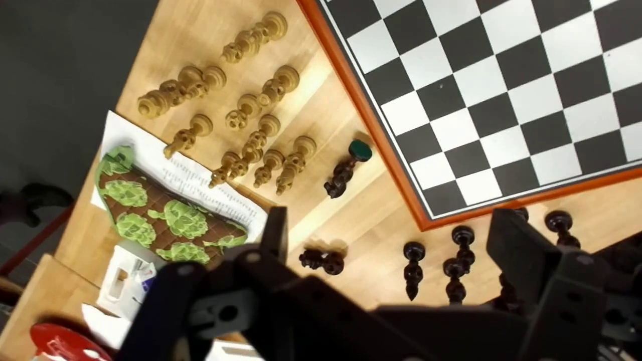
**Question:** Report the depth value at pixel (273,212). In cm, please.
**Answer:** 14

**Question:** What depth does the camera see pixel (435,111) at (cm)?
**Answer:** 39

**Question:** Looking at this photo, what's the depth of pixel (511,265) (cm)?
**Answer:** 14

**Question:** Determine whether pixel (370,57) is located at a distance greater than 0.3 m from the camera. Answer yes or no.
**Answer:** Yes

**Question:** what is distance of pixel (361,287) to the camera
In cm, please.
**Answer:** 60

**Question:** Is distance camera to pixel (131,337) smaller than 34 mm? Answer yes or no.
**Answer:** No

